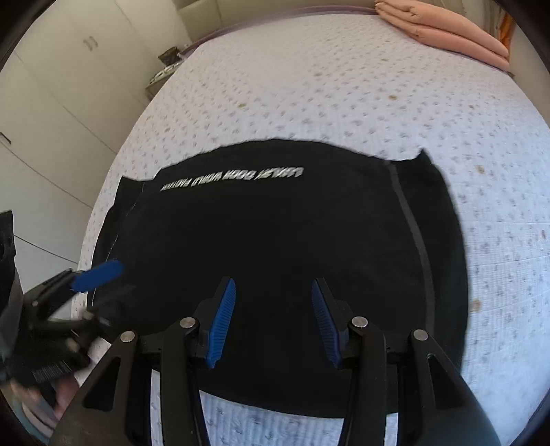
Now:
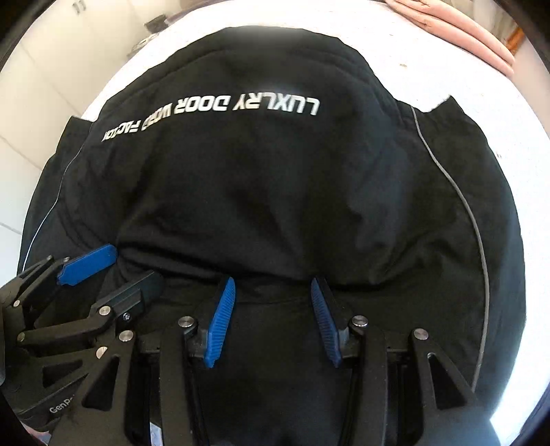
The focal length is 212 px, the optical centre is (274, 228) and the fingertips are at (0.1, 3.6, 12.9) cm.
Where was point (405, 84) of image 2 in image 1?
[393, 121]
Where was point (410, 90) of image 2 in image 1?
[396, 127]
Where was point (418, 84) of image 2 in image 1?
[405, 117]
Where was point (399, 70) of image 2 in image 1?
[388, 103]
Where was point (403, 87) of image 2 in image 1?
[390, 126]
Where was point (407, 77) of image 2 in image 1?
[396, 110]
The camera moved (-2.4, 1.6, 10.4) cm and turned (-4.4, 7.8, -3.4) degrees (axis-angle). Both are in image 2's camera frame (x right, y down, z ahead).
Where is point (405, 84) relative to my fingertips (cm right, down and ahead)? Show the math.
Same point in image 1: (393, 121)
Lens distortion: too large to triangulate
Depth ≈ 14.9 cm
Right of the camera ≈ 13.7 cm
Down from the camera ≈ -14.9 cm
From the fingertips = (right, down, depth) − fingertips = (13.7, -14.9, 14.9) − (0.1, 3.6, 12.9) = (13.6, -18.5, 2.0) cm
Between the fingers? no
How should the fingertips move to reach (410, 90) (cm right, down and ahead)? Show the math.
Same point in image 1: (396, 127)
Lens distortion: too large to triangulate
Depth ≈ 14.6 cm
Right of the camera ≈ 13.8 cm
Down from the camera ≈ -13.9 cm
From the fingertips = (right, down, depth) − fingertips = (13.8, -13.9, 14.6) − (0.1, 3.6, 12.9) = (13.7, -17.5, 1.7) cm
Between the fingers? no
